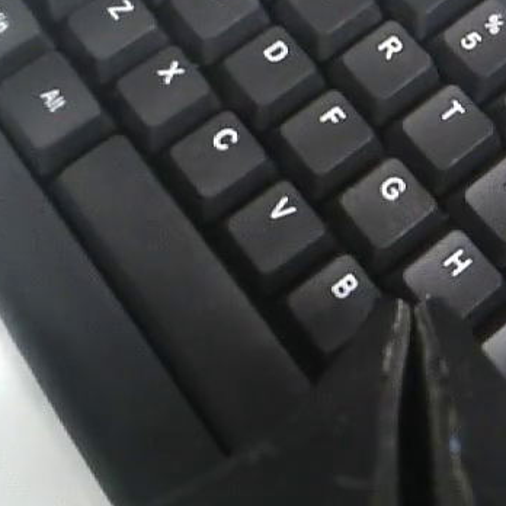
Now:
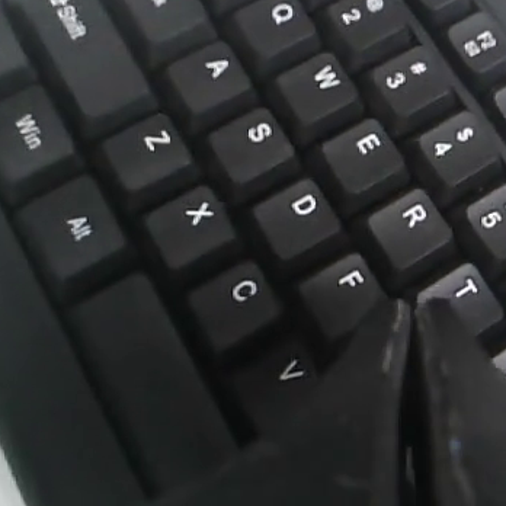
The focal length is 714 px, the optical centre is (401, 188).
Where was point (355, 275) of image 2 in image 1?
[336, 111]
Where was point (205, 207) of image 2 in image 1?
[176, 65]
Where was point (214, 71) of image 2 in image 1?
out of view
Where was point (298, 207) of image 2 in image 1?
[270, 54]
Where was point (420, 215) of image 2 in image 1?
[397, 48]
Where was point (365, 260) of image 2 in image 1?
[344, 96]
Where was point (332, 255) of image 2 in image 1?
[310, 95]
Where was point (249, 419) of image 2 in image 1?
[244, 258]
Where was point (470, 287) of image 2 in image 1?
[457, 107]
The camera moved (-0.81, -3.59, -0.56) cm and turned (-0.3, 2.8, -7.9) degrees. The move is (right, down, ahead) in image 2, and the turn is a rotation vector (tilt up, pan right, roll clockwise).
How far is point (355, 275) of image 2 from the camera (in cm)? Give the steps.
Same point in image 1: (336, 111)
Lens distortion: small
With the camera's turn undone = (336, 111) rotated by (0.3, -2.8, 7.9) degrees = (312, 96)
Disparity in y = 96 - 275 = -179 px
Pixels from centre = 96 - 188 = -92 px
Depth = (focal length * move down - pixels from centre * move ahead) / disparity = (714 * (-3.59) - (-92) * (-0.56)) / (-179) = (-2563.26 - 51.52) / (-179) = -2614.78 / (-179) = 14.6 cm
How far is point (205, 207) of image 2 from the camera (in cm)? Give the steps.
Same point in image 1: (176, 65)
Lens distortion: small
With the camera's turn undone = (176, 65) rotated by (0.3, -2.8, 7.9) degrees = (157, 26)
Disparity in y = 26 - 207 = -181 px
Pixels from centre = 26 - 188 = -162 px
Depth = (focal length * move down - pixels from centre * move ahead) / disparity = (714 * (-3.59) - (-162) * (-0.56)) / (-181) = (-2563.26 - 90.72) / (-181) = -2653.98 / (-181) = 14.7 cm
